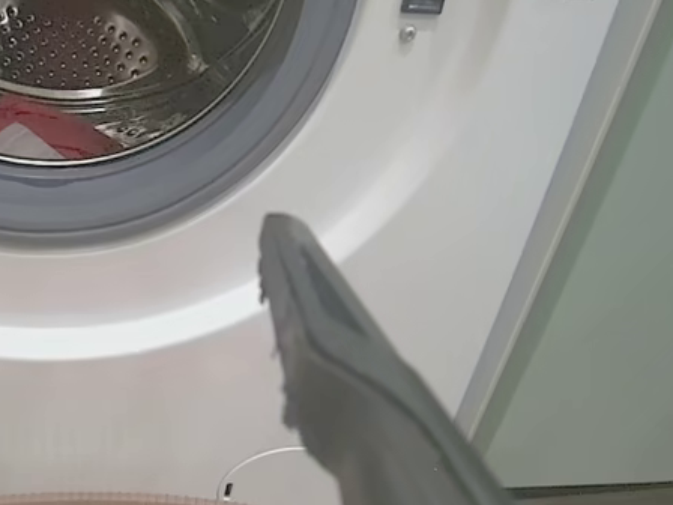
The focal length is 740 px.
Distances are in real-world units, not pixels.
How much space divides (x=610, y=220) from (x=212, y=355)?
10.40 inches

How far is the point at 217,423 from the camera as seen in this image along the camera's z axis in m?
0.552

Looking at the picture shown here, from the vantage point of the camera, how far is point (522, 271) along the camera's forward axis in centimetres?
54.1

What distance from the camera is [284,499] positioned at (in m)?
0.627

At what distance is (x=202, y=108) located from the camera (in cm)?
42.6

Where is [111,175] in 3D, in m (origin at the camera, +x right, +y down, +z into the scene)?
(-0.137, -0.046, 0.444)

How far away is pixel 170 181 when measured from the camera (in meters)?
0.439

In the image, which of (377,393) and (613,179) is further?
(613,179)

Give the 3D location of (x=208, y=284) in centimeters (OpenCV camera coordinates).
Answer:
(-8.3, 2.2, 49.0)

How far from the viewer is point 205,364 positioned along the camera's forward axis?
0.513 m

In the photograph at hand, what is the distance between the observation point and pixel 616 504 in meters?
0.818

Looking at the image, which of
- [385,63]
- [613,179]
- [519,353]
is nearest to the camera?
[385,63]

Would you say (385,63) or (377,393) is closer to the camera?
(377,393)

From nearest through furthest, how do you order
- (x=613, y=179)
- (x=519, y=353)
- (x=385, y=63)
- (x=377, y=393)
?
(x=377, y=393) < (x=385, y=63) < (x=613, y=179) < (x=519, y=353)

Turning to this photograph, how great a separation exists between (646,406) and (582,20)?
0.352 m

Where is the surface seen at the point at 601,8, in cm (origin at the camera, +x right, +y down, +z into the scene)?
(13.4, -12.7, 41.2)

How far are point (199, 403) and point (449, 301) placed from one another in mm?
183

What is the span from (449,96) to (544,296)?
18.3 cm

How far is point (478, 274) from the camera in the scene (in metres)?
0.513

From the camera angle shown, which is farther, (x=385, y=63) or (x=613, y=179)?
(x=613, y=179)

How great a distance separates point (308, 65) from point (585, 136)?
0.173 meters

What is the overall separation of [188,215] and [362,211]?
0.348ft

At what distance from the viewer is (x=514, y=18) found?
40.2 centimetres
